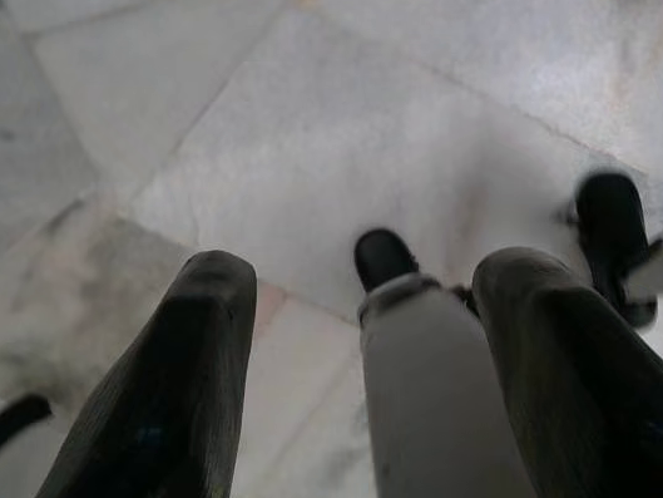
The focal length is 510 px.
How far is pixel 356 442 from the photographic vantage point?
0.682m

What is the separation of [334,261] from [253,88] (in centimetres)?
23.6

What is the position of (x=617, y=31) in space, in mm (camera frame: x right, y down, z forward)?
(337, -256, 589)

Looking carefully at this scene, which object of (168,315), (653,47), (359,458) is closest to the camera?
(168,315)

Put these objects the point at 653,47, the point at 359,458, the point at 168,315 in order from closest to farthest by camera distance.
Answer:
the point at 168,315 → the point at 653,47 → the point at 359,458

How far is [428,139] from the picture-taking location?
618 millimetres

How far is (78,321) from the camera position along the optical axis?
682 millimetres

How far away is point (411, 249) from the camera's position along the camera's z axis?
641mm

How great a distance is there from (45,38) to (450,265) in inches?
22.92

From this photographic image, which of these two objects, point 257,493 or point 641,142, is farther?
point 257,493

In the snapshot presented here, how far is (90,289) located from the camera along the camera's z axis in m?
0.674

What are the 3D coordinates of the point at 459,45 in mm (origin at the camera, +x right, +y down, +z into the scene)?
(152, -242, 599)

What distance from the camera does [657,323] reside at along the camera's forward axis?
0.640 meters

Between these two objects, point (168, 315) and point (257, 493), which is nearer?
point (168, 315)

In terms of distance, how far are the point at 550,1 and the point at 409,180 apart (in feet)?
0.866

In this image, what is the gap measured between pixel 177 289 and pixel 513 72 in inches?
24.17

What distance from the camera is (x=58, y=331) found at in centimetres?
68.7

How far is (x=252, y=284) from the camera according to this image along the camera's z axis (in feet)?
0.334

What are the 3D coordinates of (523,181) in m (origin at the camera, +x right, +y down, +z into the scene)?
(0.236, -0.083, 0.621)

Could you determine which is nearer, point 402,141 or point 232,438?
point 232,438

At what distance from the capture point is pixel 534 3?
0.588 meters

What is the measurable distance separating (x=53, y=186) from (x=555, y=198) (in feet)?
2.098

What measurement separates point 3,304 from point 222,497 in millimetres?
746
